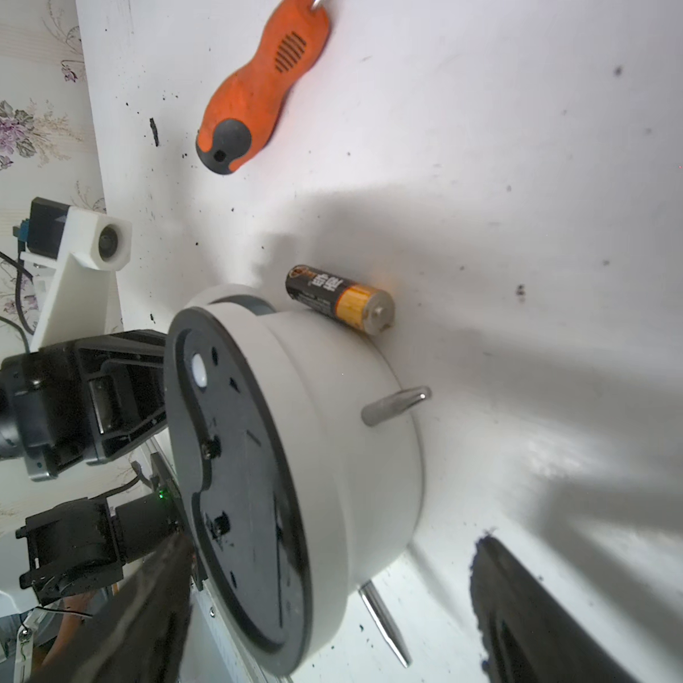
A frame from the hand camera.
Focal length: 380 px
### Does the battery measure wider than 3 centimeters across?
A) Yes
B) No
B) No

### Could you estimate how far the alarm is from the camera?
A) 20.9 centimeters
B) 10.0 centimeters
B) 10.0 centimeters

